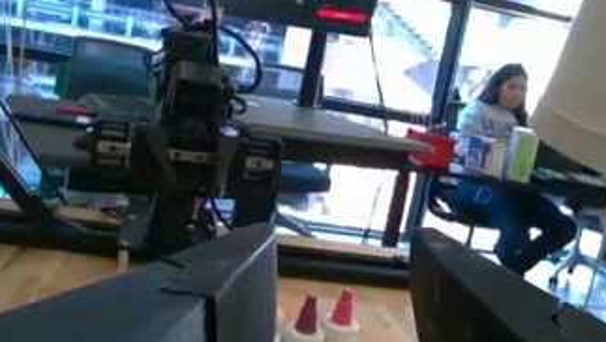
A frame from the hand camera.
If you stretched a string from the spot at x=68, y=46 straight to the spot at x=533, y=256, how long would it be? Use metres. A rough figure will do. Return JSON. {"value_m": 2.8}
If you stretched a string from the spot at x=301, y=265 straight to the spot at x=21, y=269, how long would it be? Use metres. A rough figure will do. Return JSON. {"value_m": 0.3}
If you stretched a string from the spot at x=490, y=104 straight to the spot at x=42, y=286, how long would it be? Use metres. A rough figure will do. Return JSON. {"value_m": 2.7}
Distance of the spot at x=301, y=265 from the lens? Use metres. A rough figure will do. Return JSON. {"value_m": 0.8}
